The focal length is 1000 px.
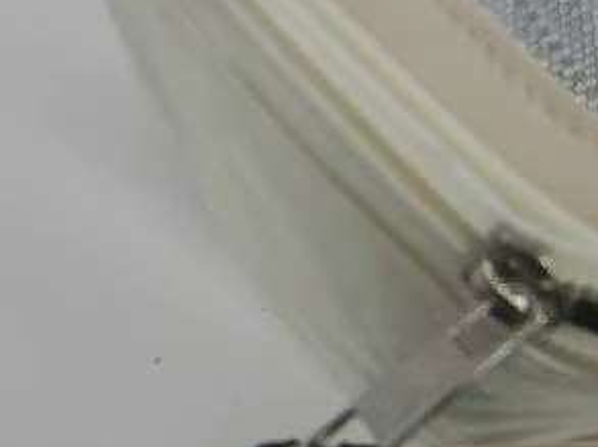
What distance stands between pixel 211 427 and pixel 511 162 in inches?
6.07

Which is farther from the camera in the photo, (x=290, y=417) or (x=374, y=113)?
(x=290, y=417)

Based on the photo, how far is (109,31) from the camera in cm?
31.4

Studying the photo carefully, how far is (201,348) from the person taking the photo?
0.26 m

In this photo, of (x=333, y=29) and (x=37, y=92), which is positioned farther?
(x=37, y=92)

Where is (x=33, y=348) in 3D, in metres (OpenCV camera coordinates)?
(-0.070, 0.033, 0.265)

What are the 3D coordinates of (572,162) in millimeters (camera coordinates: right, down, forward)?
(30, -7, 110)

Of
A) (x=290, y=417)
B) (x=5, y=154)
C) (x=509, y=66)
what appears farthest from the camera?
(x=5, y=154)

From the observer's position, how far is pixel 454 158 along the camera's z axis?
0.370 feet

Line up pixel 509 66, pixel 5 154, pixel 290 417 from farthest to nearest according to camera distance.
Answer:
pixel 5 154 → pixel 290 417 → pixel 509 66

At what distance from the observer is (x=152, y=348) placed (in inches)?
10.22

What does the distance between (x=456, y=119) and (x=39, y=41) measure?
230 mm

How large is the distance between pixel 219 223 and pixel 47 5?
104 mm

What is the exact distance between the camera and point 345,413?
9.11 inches

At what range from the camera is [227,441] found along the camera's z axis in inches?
9.62

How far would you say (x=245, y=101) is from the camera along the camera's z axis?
142 mm

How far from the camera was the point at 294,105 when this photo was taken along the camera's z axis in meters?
0.13

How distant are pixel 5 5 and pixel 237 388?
15.7 cm

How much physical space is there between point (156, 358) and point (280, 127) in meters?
0.13

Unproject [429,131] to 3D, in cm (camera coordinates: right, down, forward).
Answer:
(1.5, -1.0, 11.4)

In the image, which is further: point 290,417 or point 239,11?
point 290,417

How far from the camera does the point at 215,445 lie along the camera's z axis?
24.4 cm
